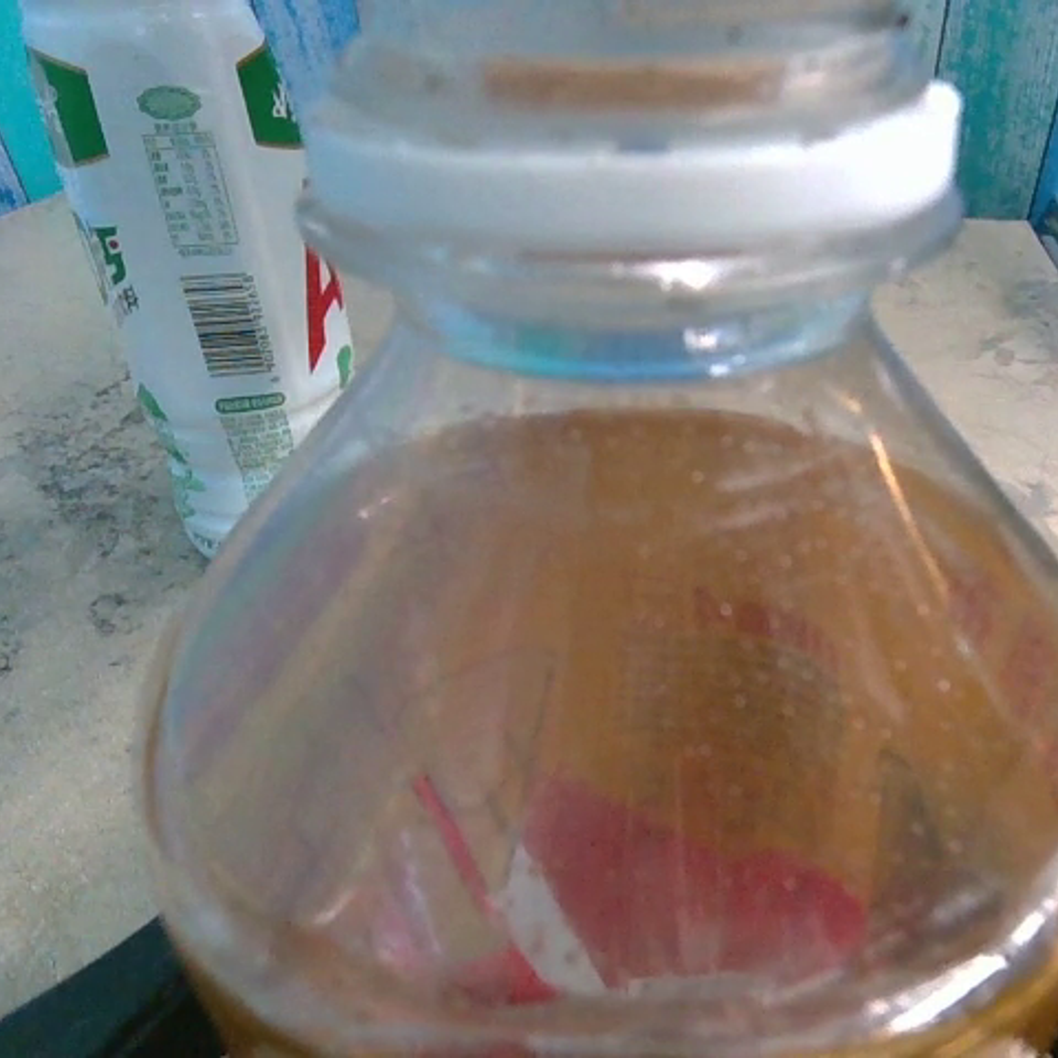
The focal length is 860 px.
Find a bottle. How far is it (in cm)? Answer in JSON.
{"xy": [164, 98], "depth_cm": 19.7}
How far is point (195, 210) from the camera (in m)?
0.21
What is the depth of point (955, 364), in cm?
39.2
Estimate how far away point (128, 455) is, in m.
0.34
